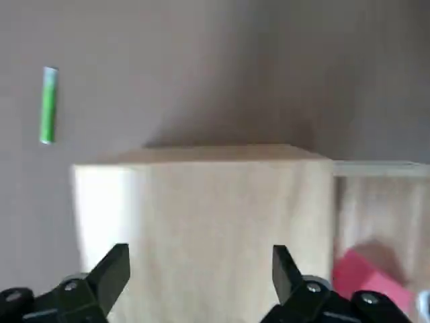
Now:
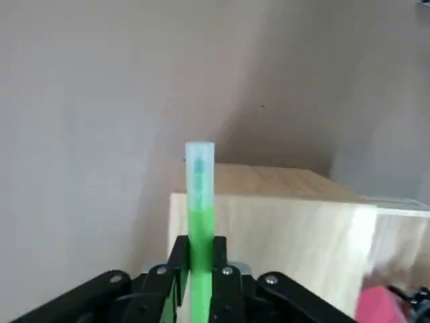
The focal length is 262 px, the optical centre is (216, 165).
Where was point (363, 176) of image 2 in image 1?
[352, 144]
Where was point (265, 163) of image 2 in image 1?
[231, 141]
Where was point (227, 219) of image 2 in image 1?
[145, 194]
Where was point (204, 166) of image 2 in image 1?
moved
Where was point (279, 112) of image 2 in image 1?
[238, 81]
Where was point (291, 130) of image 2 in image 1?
[256, 100]
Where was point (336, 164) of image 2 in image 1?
[315, 133]
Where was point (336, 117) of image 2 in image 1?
[306, 78]
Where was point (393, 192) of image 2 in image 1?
[393, 159]
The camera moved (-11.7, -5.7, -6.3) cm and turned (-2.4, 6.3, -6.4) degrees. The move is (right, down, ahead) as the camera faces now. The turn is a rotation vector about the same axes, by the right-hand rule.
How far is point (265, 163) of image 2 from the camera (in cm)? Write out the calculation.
Same point in image 1: (231, 141)
Lens distortion: small
With the camera's turn undone = (231, 141) rotated by (2.4, -6.3, 6.4) degrees = (205, 130)
Disparity in x = 205 − 265 = -60 px
Pixels from centre = 205 − 216 = -11 px
Depth = (focal length × move right − pixels from centre × move ahead) / disparity = (262 × (-11.7) − (-11) × (-6.3)) / (-60) = (-3065.4 − 69.3) / (-60) = -3134.7 / (-60) = 52.2 cm
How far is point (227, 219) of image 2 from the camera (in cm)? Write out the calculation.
Same point in image 1: (145, 194)
Lens distortion: small
With the camera's turn undone = (145, 194) rotated by (2.4, -6.3, 6.4) degrees = (111, 174)
Disparity in x = 111 − 227 = -116 px
Pixels from centre = 111 − 216 = -105 px
Depth = (focal length × move right − pixels from centre × move ahead) / disparity = (262 × (-11.7) − (-105) × (-6.3)) / (-116) = (-3065.4 − 661.5) / (-116) = -3726.9 / (-116) = 32.1 cm
